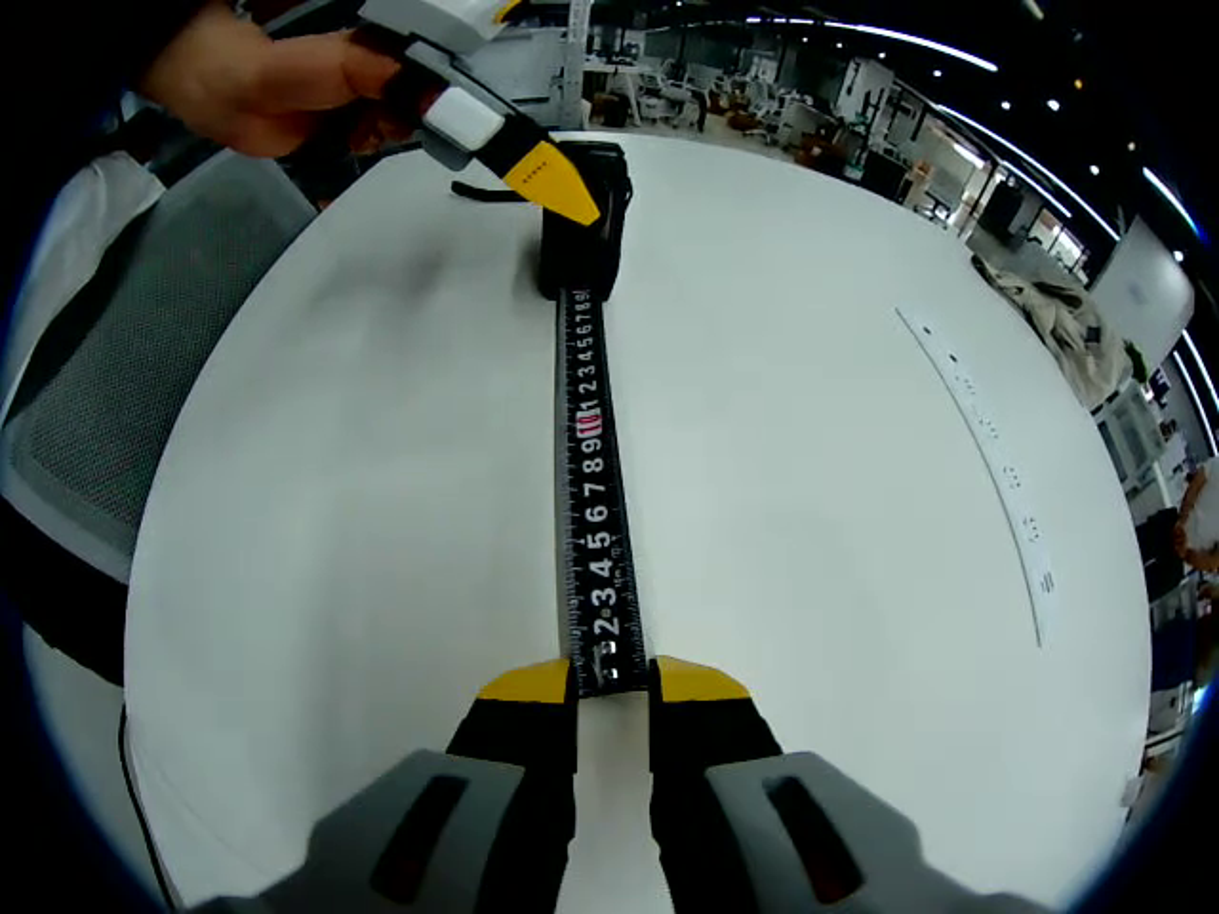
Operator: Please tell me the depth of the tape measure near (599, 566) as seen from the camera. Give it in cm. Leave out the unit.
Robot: 12.9
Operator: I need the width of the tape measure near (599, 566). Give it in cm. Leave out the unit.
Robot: 2.3
